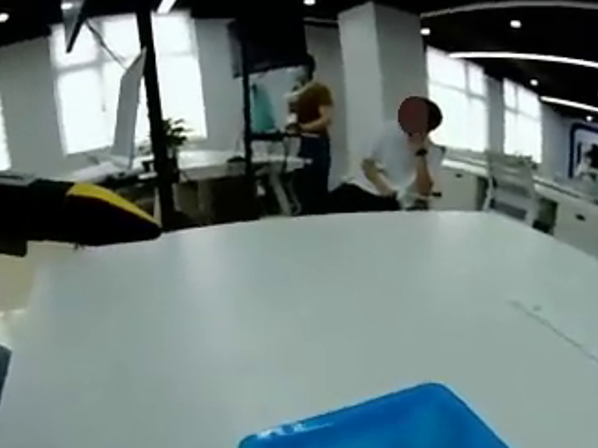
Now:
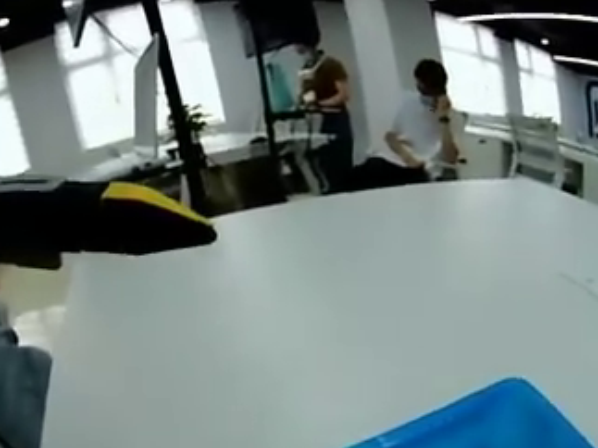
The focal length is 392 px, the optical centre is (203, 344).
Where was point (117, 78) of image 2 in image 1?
[105, 86]
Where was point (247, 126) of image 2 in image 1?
[226, 145]
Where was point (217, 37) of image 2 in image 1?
[208, 54]
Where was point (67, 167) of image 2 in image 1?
[47, 170]
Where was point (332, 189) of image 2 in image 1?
[303, 212]
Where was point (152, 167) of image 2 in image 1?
[126, 177]
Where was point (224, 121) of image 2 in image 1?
[206, 137]
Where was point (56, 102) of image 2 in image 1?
[43, 104]
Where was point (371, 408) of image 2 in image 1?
[301, 408]
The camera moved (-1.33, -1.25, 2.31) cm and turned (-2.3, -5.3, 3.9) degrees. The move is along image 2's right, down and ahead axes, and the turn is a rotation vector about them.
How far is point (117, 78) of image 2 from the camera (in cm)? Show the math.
Match in image 1: (105, 86)
Lens distortion: too large to triangulate
Depth by eye ≈ 326.4 cm
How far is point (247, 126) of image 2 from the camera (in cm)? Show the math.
Match in image 1: (226, 145)
Lens distortion: too large to triangulate
Depth by eye ≈ 373.6 cm
